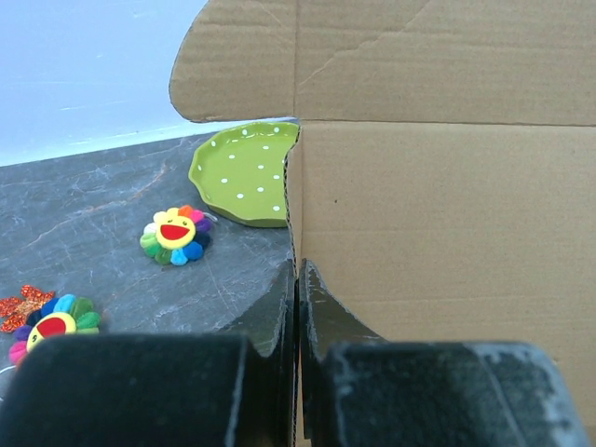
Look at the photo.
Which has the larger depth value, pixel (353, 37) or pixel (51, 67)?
pixel (51, 67)
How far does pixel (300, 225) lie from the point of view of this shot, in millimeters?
170 millimeters
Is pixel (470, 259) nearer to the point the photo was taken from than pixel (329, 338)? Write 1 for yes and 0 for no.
0
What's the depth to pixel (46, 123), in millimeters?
464 millimeters
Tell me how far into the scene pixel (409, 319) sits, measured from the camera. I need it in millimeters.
195 millimeters
